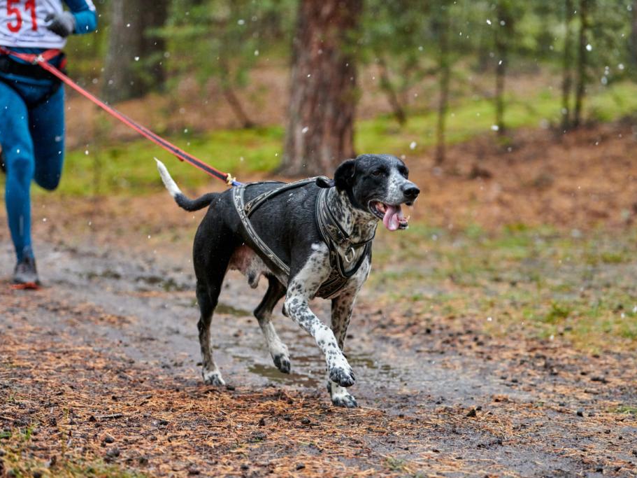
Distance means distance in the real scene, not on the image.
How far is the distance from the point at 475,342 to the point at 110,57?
1586cm

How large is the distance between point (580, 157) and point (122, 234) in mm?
8839

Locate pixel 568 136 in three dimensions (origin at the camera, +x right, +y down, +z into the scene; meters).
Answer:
(5.47, -2.24, 14.97)

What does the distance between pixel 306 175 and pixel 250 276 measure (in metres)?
7.49

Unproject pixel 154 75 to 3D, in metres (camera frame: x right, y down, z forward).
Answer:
(-4.66, -4.65, 19.26)

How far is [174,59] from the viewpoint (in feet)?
54.5

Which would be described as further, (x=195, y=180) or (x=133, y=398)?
(x=195, y=180)

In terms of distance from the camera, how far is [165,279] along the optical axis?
778 centimetres

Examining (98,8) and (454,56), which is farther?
(98,8)

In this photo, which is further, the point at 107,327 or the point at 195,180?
the point at 195,180

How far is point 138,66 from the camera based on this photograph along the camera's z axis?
17646mm

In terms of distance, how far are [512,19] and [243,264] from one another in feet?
37.9

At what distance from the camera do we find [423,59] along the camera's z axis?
1863 centimetres

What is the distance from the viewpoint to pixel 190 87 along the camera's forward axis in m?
19.6

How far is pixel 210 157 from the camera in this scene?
1486 cm

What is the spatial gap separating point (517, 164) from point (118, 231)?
7.92 m

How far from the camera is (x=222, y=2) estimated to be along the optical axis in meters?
17.4

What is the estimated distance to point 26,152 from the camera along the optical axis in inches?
231

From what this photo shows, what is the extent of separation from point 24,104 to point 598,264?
6.67 metres

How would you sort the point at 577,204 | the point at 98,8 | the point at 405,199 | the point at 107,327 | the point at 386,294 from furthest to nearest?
the point at 98,8 → the point at 577,204 → the point at 386,294 → the point at 107,327 → the point at 405,199

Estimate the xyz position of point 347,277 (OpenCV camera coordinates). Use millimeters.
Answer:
(161, 216, 3814)

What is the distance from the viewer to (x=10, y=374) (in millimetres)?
3962

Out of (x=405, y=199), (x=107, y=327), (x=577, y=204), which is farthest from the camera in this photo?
(x=577, y=204)
